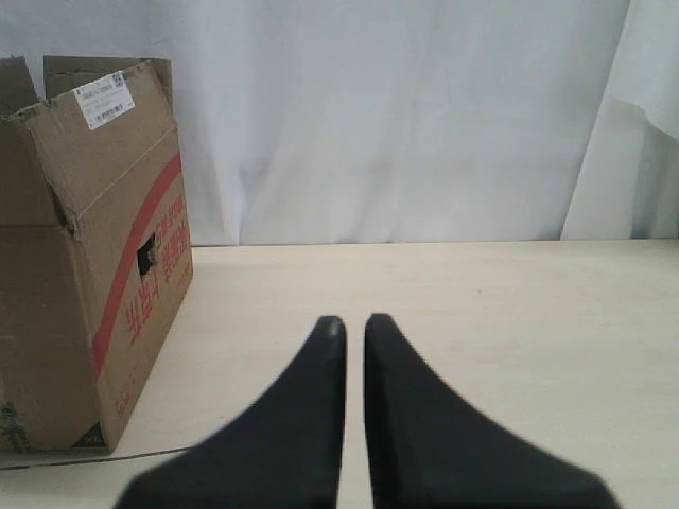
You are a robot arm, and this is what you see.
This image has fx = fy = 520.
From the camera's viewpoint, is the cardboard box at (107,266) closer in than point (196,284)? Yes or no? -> Yes.
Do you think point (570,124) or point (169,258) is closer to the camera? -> point (169,258)
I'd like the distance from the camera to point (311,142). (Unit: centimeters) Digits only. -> 64.2
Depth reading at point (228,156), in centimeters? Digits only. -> 64.3
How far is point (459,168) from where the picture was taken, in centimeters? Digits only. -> 66.5
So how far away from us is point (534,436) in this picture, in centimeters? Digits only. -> 40.3
